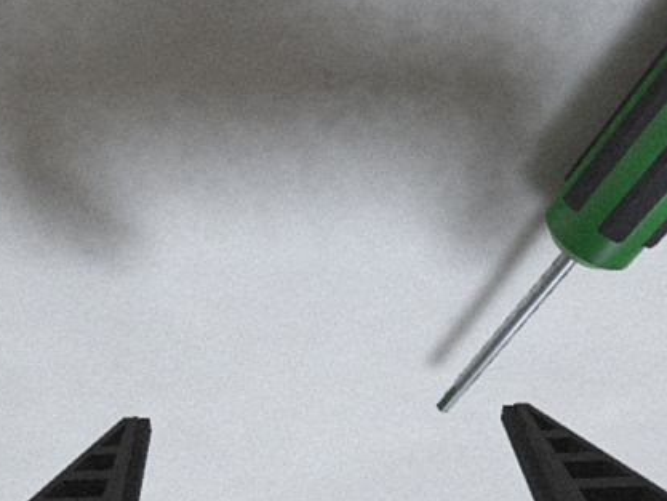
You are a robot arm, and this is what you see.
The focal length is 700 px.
[request] Find the distance between point x=551, y=476 and point x=549, y=306. [millimeters]
[reply] 54mm
[request] Determine whether point x=549, y=306 is positioned farther from the camera than point x=559, y=37.
[reply] Yes
[request] For this image, determine the depth of point x=407, y=332. [millimeters]
[reply] 179mm
[request] Quick sanity check: point x=629, y=157 more than 60mm out from the camera?
[reply] Yes
[request] What's the camera depth reading for point x=551, y=476 in millimeters?
[reply] 129mm
[request] Not the pixel distance, the real one: how far is point x=407, y=332 from point x=559, y=37 in millimeters?
[reply] 83mm
[request] Estimate depth: point x=199, y=76. [millimeters]
[reply] 124mm
